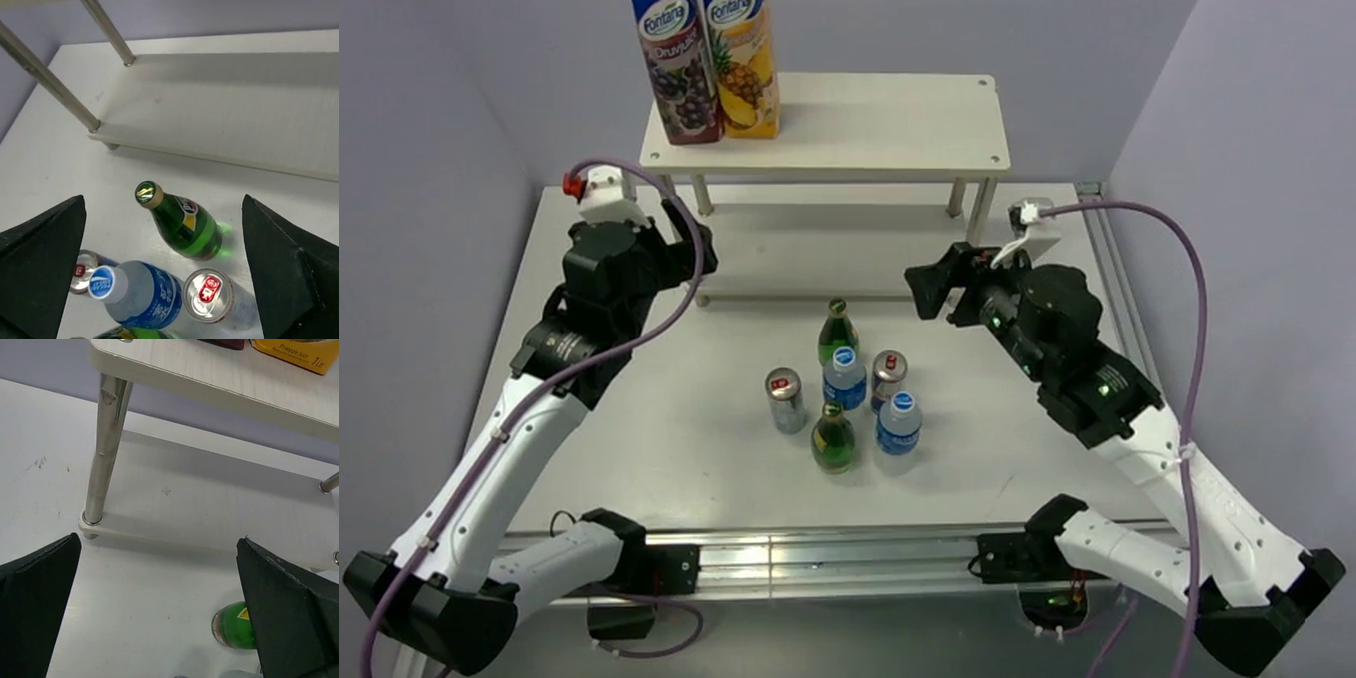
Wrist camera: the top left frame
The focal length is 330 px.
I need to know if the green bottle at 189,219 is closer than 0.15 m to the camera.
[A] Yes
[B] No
[B]

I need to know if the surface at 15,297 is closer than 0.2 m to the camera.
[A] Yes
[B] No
[A]

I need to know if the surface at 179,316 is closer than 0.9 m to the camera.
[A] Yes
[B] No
[A]

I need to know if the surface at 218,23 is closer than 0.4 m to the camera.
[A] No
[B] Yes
[A]

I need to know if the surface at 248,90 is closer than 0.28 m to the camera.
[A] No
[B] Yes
[A]

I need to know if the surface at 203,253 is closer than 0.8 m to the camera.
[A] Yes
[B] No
[A]

